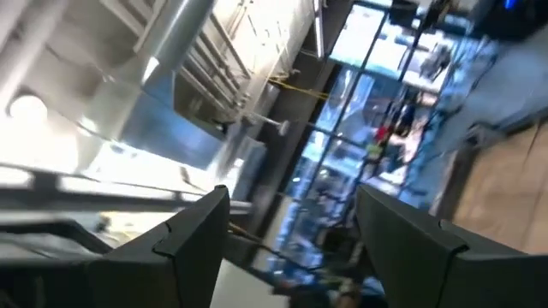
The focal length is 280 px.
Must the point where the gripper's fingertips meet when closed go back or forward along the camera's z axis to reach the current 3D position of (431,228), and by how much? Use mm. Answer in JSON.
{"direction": "back", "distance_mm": 41}

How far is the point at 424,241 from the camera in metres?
0.065

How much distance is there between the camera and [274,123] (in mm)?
4910

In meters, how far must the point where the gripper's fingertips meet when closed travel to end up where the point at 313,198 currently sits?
4.716

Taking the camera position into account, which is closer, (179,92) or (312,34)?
(179,92)

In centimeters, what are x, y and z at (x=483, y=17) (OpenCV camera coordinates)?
(230.9, -147.9, 301.9)

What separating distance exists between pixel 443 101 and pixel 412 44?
42.82 inches

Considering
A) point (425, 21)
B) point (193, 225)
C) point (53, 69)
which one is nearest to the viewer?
point (193, 225)

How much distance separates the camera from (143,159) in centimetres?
272.8

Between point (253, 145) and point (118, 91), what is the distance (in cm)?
270.6

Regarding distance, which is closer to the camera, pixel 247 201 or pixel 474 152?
pixel 474 152

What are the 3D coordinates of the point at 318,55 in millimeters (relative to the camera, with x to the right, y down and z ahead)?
(816, -1710, 4884)

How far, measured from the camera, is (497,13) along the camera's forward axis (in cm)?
288.3

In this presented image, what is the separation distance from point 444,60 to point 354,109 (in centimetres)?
165.8

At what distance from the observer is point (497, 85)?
318.6 cm

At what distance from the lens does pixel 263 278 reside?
2.711m

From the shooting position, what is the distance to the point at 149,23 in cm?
234.3

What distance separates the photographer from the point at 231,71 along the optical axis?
3909mm

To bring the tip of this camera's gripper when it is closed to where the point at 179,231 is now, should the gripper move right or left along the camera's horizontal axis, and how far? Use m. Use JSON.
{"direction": "left", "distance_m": 0.034}

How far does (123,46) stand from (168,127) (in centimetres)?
79.9

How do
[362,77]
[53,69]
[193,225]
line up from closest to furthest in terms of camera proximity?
1. [193,225]
2. [53,69]
3. [362,77]

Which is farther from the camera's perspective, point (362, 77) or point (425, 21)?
point (362, 77)

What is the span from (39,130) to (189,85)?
164.7cm

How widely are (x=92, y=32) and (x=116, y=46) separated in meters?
0.211

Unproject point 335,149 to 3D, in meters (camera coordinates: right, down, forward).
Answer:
(1.075, -0.058, 4.782)

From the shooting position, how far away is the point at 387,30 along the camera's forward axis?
4.677 metres

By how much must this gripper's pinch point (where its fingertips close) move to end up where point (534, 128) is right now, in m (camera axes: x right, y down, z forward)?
(0.466, -0.062, 0.392)
